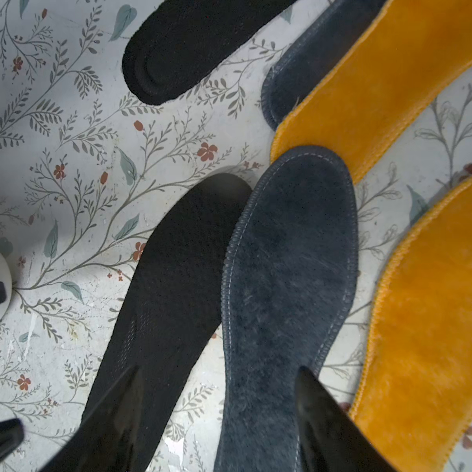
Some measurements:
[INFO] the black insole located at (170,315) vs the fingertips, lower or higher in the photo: Higher.
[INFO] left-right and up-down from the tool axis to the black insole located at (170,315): Left 3.9 cm; down 5.4 cm.
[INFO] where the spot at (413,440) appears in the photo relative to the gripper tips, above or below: Below.
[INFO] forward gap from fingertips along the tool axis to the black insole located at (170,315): 9.0 cm.
